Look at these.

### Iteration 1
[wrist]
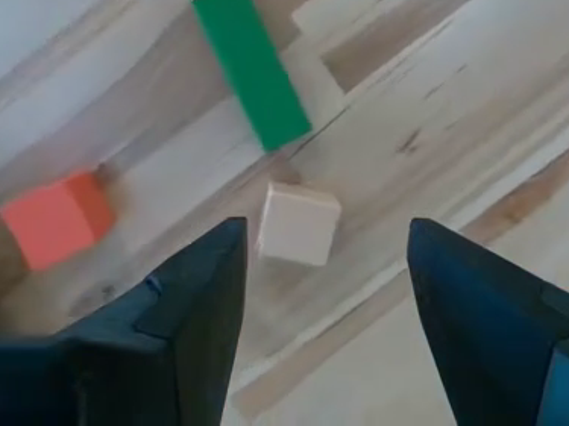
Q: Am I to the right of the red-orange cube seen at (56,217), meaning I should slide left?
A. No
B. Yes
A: B. Yes
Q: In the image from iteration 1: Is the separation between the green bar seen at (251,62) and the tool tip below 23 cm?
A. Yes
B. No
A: A. Yes

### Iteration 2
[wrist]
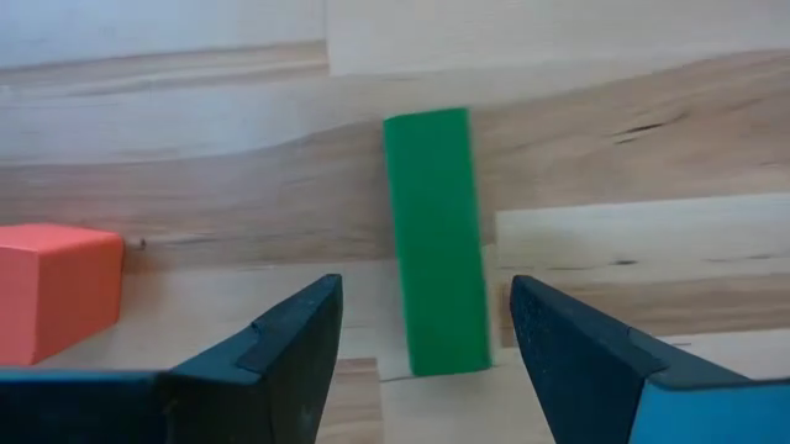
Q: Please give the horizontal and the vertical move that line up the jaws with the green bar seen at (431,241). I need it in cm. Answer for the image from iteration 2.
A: 0.1 cm to the left and 1.4 cm up

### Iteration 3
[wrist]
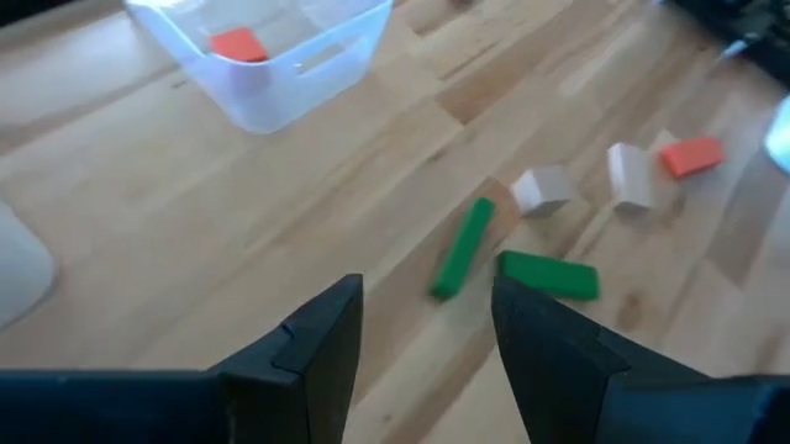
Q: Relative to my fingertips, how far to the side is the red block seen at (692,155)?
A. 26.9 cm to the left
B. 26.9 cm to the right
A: B. 26.9 cm to the right
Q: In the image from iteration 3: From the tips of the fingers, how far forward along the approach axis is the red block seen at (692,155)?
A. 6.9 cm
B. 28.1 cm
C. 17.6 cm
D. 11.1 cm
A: B. 28.1 cm
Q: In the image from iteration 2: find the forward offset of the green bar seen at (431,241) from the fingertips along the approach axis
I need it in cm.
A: 0.5 cm
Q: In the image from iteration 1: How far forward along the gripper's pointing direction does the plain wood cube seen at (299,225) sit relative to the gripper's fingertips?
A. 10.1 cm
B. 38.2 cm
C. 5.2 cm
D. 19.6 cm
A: A. 10.1 cm
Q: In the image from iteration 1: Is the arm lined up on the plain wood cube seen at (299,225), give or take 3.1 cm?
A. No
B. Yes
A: A. No
